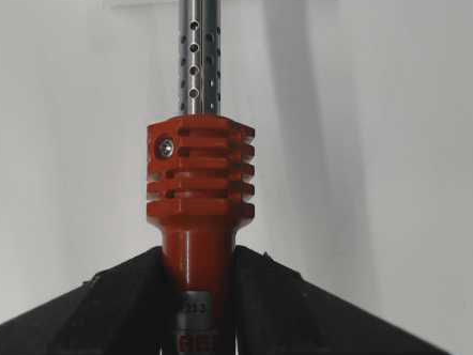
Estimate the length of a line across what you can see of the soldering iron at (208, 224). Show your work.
True span ≈ 2.0 cm
Edges: (152, 224), (245, 224)
Span in pixels = 245 - 152 = 93 px
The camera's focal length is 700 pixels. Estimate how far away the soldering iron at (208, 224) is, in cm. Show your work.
Distance from the camera = focal length * true span / span in pixels = 700 * 2.0 / 93 = 15.1 cm
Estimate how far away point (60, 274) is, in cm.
21.1
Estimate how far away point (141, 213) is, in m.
0.210
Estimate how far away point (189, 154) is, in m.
0.147
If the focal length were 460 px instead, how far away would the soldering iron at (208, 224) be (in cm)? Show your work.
Distance from the camera = focal length * true span / span in pixels = 460 * 2.0 / 93 = 9.9 cm
